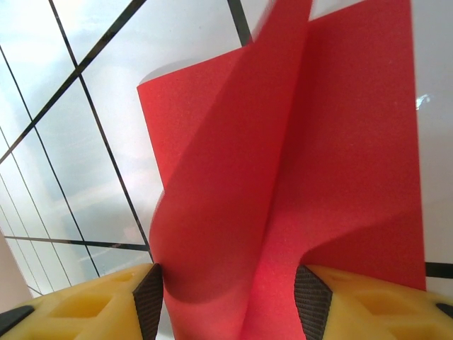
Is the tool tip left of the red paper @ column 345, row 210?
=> yes
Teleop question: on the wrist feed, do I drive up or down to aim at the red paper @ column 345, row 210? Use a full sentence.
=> In the camera picture, the jaws need to travel toward the red paper @ column 345, row 210 by going up.
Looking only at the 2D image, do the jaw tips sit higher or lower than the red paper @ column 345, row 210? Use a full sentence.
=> In the 2D image, the jaw tips appear lower than the red paper @ column 345, row 210.
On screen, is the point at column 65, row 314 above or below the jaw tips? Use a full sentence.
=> In the camera image, the point at column 65, row 314 is below the jaw tips.
